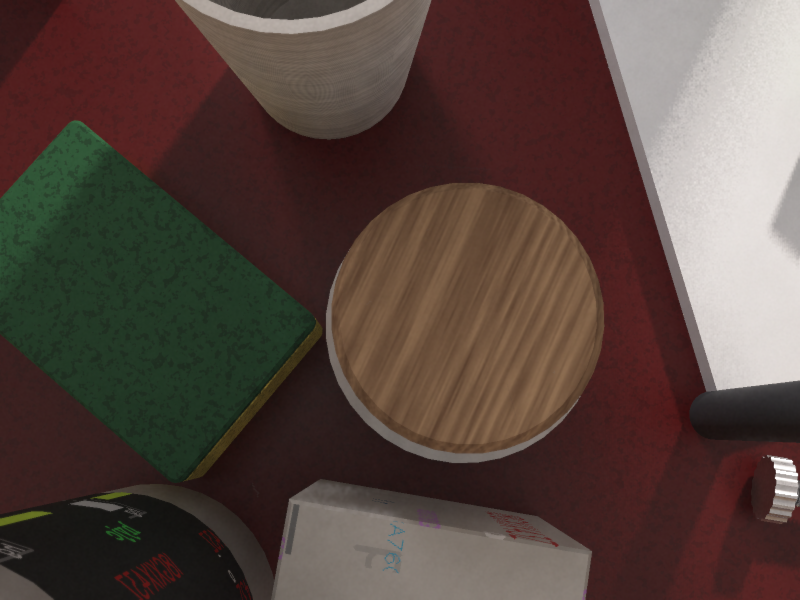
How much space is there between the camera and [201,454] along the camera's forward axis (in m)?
0.262

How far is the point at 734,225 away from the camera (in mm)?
291

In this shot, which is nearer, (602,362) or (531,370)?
(531,370)

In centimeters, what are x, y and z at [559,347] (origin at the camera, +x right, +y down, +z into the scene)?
(3.4, 1.0, 20.2)

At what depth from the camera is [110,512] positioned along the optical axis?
0.690 feet

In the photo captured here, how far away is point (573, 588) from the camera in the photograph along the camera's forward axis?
0.673 ft

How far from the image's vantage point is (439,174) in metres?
0.304

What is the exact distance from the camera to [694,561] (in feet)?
0.944

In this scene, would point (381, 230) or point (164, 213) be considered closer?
point (381, 230)

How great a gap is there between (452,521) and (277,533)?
8.6cm

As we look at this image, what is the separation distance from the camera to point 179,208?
0.271 m

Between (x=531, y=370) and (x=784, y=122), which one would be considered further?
(x=784, y=122)

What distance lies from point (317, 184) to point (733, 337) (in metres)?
0.136

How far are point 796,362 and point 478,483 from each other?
10.2 cm

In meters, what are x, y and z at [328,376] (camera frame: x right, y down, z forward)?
(-0.022, 0.024, 0.295)

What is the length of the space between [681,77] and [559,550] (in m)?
0.162

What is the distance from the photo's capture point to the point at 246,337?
266mm
